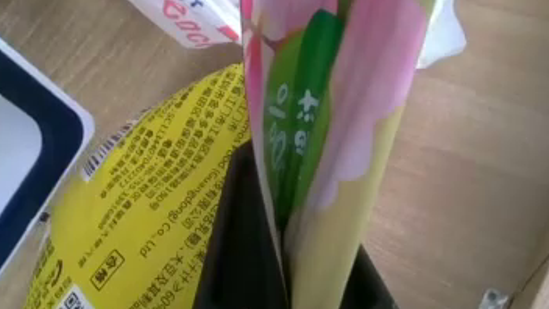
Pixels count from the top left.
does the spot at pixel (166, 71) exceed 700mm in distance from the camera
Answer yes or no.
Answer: No.
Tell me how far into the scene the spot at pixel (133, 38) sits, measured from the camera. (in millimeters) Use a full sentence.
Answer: Measured from the camera, the spot at pixel (133, 38) is 294mm away.
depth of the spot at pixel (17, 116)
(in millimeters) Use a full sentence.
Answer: From the lens, the spot at pixel (17, 116) is about 173mm away.
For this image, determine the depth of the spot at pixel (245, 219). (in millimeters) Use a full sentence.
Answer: The distance between the lens and the spot at pixel (245, 219) is 91mm.
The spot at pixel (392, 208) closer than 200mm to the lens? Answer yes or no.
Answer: No.
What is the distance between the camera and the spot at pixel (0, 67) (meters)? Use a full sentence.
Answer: The spot at pixel (0, 67) has a depth from the camera of 0.161m.
